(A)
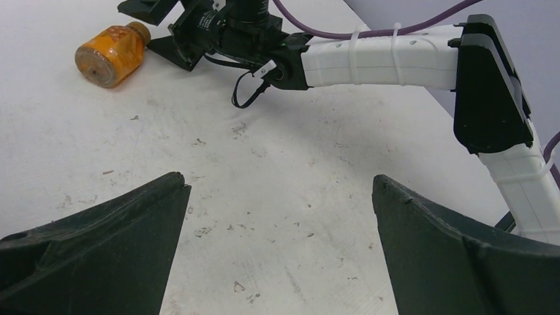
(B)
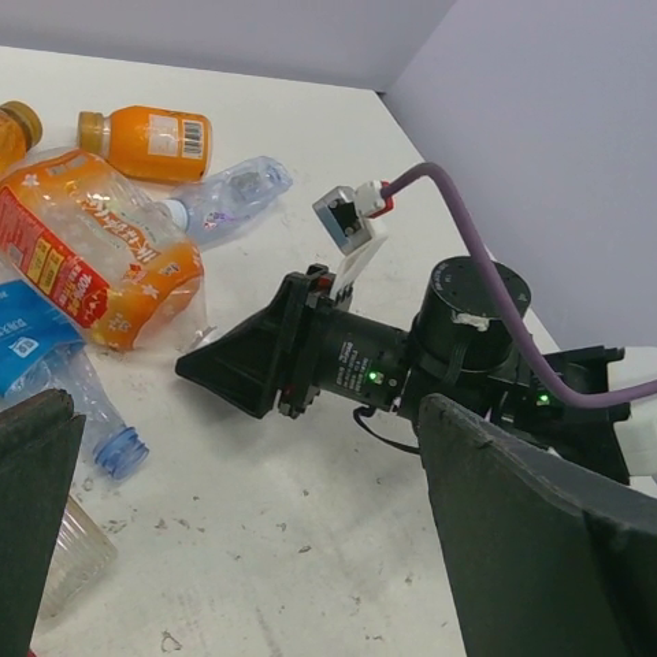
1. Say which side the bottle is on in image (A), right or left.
left
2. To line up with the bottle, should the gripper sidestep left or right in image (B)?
left
